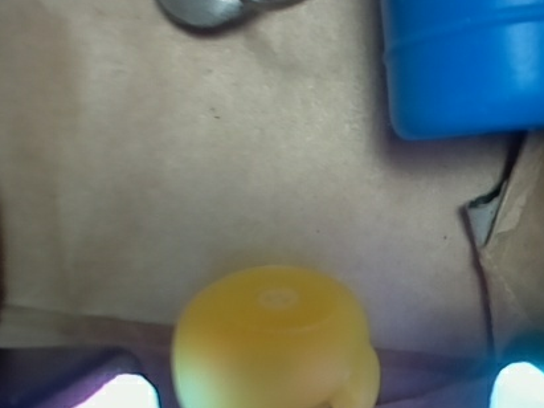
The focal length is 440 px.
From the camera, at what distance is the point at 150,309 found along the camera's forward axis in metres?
0.09

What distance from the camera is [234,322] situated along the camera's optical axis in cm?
6.6

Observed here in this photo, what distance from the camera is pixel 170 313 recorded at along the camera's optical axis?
0.279 feet

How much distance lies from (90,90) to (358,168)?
2.02 inches

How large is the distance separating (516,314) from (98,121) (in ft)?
0.30

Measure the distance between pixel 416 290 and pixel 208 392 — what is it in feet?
0.15

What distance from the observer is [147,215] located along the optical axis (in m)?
0.08

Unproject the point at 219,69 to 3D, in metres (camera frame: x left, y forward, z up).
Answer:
(0.010, 0.082, 0.025)

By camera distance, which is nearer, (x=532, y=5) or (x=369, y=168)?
(x=532, y=5)

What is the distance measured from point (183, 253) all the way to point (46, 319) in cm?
2.9

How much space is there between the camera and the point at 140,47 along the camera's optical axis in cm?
8.0

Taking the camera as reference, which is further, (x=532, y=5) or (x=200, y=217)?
(x=200, y=217)

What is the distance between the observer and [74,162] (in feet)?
0.27

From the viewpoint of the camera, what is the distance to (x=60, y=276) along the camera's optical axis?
0.272 ft

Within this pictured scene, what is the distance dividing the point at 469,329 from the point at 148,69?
0.268ft

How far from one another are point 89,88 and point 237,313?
0.158 feet

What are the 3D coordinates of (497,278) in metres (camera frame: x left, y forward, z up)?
(-0.046, 0.086, -0.015)

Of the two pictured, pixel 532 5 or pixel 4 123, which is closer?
pixel 532 5

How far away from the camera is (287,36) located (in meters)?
0.08

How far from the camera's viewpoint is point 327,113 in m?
0.08

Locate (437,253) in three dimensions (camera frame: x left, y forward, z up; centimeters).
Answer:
(-3.4, 8.7, -1.0)
